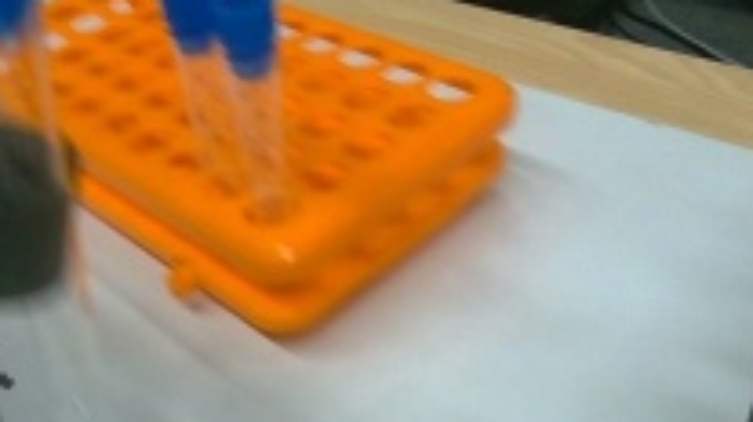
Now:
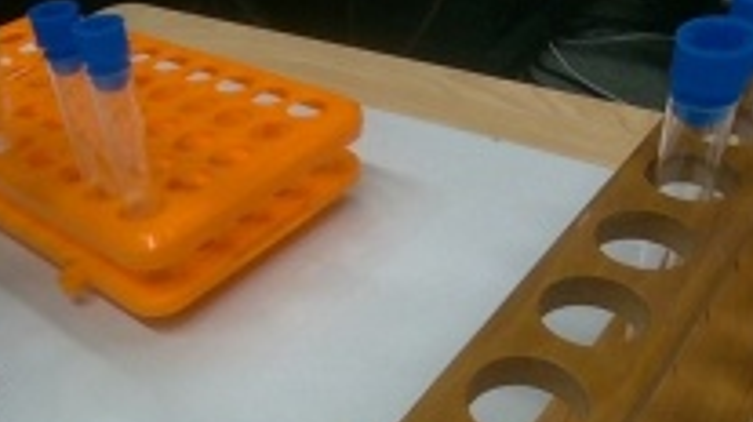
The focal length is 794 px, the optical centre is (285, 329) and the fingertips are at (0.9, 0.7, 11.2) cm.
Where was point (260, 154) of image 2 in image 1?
[405, 145]
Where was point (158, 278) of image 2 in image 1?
[288, 289]
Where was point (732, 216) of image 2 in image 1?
out of view
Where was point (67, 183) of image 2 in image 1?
[179, 172]
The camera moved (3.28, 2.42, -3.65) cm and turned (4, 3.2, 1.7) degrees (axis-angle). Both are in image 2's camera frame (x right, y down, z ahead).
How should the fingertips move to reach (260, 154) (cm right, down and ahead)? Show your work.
In image 1: (405, 145)
Lens distortion: small
Without the rotation = (405, 145) rotated by (-4, -3.2, -1.7) degrees = (354, 201)
Parallax in x = 354 − 260 = 94 px
Pixels from centre = 354 − 285 = 69 px
Depth = (focal length × move right − pixels from centre × move ahead) / parallax = (794 × 3.28 − 69 × (-3.65)) / 94 = (2604.32 − (-251.85)) / 94 = 2856.17 / 94 = 30.4 cm
Right of the camera = (x − centre x) × depth / focal length = (260 − 285) × 30.4 / 794 = -1.0 cm
Down from the camera = (y − centre y) × depth / focal length = (154 − 329) × 30.4 / 794 = -6.7 cm
From the fingertips = (right, down, depth) − fingertips = (-1.0, -6.7, 30.4) − (0.9, 0.7, 11.2) = (-1.9, -7.4, 19.2) cm
If I closed now, would that point be between the fingertips? no
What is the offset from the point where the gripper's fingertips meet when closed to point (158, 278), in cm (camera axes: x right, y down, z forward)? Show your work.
In image 1: (288, 289)
Lens distortion: small
Without the rotation = (288, 289) rotated by (-4, -3.2, -1.7) degrees = (243, 345)
Parallax in x = 243 − 158 = 85 px
Pixels from centre = 243 − 285 = -42 px
Depth = (focal length × move right − pixels from centre × move ahead) / parallax = (794 × 3.28 − (-42) × (-3.65)) / 85 = (2604.32 − 153.3) / 85 = 2451.02 / 85 = 28.8 cm
Right of the camera = (x − centre x) × depth / focal length = (158 − 285) × 28.8 / 794 = -4.6 cm
Down from the camera = (y − centre y) × depth / focal length = (278 − 329) × 28.8 / 794 = -1.8 cm
From the fingertips = (right, down, depth) − fingertips = (-4.6, -1.8, 28.8) − (0.9, 0.7, 11.2) = (-5.5, -2.5, 17.6) cm
If I closed now, would that point be between the fingertips? no
